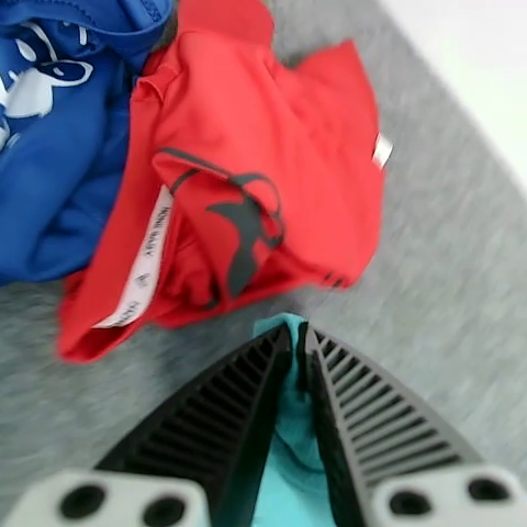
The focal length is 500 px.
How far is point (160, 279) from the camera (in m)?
0.200
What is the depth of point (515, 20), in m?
0.339
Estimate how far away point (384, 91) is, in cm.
33.2
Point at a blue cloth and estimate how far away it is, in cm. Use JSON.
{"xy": [294, 452], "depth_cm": 13.0}
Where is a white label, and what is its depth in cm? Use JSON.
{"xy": [141, 284], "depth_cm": 19.6}
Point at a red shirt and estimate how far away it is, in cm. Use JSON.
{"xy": [248, 202], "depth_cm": 19.8}
